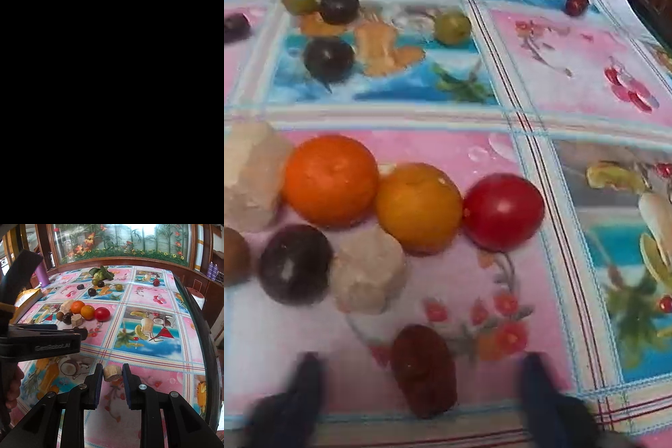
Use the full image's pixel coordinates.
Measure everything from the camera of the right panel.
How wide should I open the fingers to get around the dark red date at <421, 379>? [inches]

Around 0.8 in, I'd say.

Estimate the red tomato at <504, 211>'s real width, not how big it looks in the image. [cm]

I'd estimate 3.1 cm.

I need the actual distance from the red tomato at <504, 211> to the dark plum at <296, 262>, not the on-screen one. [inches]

Around 2.9 in.

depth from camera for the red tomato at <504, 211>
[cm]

It's about 14.6 cm away.

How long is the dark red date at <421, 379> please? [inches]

I make the dark red date at <421, 379> about 1.2 in.

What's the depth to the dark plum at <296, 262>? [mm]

130 mm, roughly.

